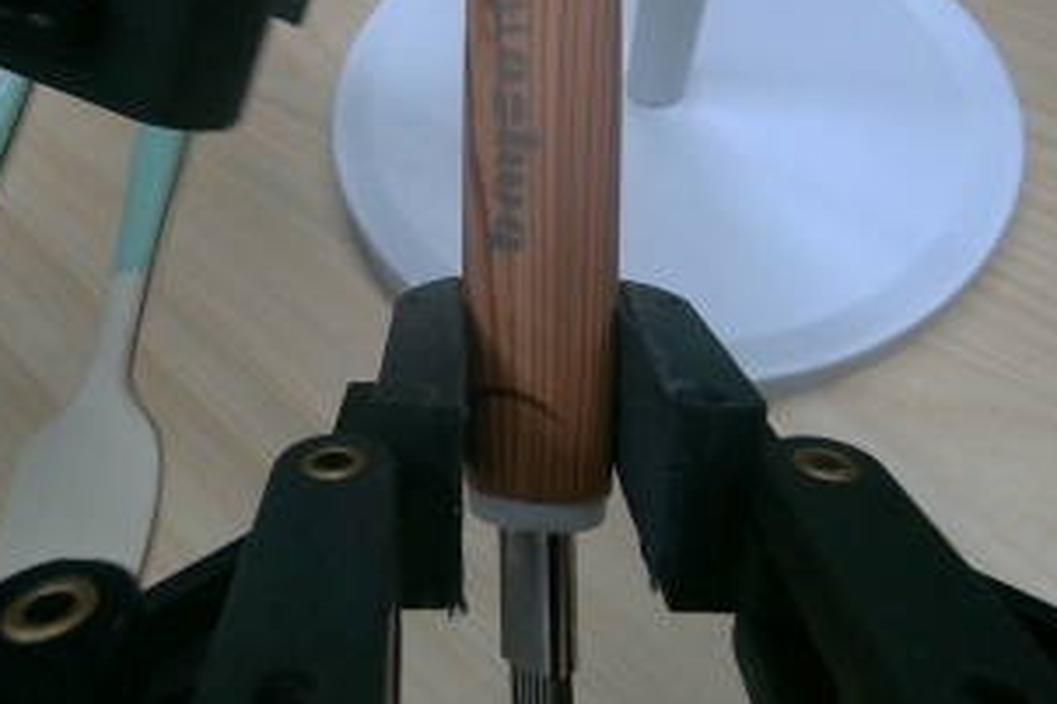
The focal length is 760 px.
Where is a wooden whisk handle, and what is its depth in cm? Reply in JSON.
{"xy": [540, 138], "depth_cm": 8.0}
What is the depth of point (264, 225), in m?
0.242
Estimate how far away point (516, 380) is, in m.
0.080
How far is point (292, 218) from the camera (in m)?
0.242
